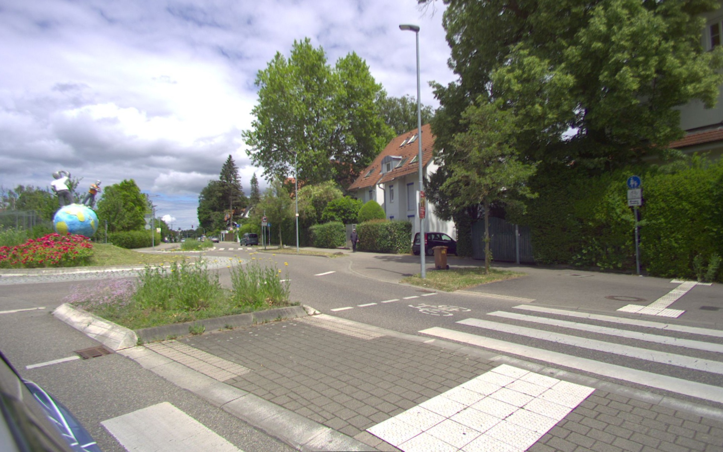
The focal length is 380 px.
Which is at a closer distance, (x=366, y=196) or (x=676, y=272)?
(x=676, y=272)

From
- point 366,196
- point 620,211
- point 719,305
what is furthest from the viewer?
point 366,196

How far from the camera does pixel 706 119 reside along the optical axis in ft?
50.8

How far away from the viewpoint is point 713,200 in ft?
34.6

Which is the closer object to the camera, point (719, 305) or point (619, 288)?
point (719, 305)

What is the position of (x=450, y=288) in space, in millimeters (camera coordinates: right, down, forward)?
(2480, 1626, 9869)

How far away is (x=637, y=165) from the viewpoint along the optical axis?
49.2ft

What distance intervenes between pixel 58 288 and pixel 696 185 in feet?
60.8

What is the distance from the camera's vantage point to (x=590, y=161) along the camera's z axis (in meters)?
14.3

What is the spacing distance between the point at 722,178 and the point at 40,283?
20.7m

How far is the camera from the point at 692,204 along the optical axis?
1105 cm

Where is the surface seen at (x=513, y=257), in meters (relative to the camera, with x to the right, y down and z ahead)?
(7.14, 1.46, 17.01)

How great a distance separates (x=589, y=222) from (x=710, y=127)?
7292 millimetres

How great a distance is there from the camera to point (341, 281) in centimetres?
1171

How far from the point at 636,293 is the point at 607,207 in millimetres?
5410

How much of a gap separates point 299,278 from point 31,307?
22.5 ft

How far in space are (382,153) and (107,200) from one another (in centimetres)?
3226

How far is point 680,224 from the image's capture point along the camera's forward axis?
11.3 metres

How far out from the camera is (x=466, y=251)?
1931cm

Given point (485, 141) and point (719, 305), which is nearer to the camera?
point (719, 305)

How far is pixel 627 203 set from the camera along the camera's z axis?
12315 millimetres

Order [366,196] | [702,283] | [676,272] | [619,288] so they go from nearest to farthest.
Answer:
[619,288]
[702,283]
[676,272]
[366,196]

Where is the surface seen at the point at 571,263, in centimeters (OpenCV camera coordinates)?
(828, 145, 1445)
